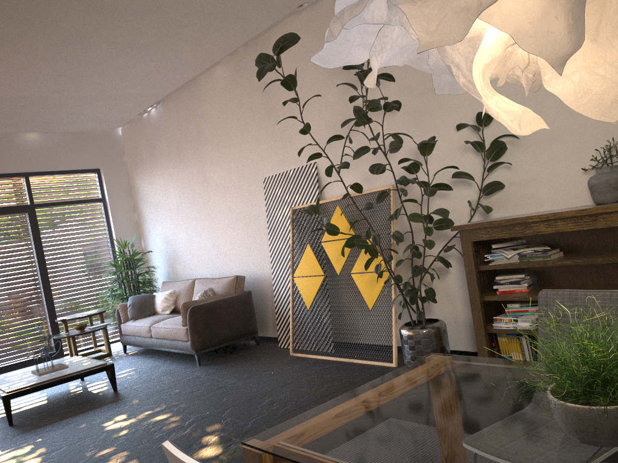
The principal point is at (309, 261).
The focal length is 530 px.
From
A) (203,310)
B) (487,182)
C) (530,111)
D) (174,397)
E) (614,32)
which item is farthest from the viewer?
(203,310)

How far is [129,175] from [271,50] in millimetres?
4289

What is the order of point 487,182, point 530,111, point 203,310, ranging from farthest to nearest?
point 203,310 → point 487,182 → point 530,111

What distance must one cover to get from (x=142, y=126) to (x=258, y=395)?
558cm

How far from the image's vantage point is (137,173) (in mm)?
8916

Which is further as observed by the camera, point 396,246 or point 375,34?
point 396,246

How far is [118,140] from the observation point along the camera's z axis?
9077mm

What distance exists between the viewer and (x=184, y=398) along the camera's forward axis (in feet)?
15.9

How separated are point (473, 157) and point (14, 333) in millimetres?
7110

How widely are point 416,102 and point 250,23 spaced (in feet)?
6.24

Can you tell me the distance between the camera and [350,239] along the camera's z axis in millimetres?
4783

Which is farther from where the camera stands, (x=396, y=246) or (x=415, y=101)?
(x=396, y=246)

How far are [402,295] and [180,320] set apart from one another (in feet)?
10.4

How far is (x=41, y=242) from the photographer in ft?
27.2

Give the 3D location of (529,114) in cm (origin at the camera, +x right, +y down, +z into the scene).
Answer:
(52, -34, 126)

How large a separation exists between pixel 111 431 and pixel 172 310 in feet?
11.5

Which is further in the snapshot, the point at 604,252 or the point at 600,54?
the point at 604,252

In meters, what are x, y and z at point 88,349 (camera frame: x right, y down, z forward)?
(-3.56, 1.44, 8.63)

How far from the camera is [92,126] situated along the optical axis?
813 centimetres

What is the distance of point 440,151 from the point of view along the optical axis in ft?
14.8

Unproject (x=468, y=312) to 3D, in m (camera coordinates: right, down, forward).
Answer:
(1.36, 0.44, 4.56)

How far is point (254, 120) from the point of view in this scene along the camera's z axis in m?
6.32

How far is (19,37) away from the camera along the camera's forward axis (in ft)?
15.4
